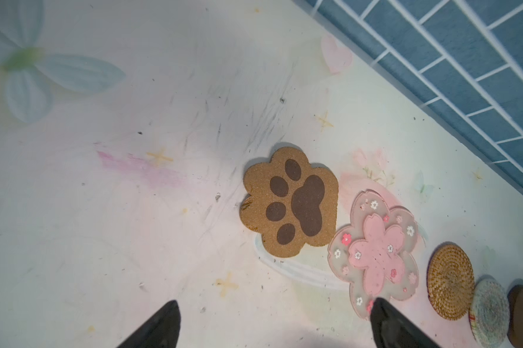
The left/right displacement of the tan paw-shaped coaster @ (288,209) relative to the tool tip is 1.5 centimetres to the right.
To be level with the tan paw-shaped coaster, the gripper must still advance 13.3 centimetres.
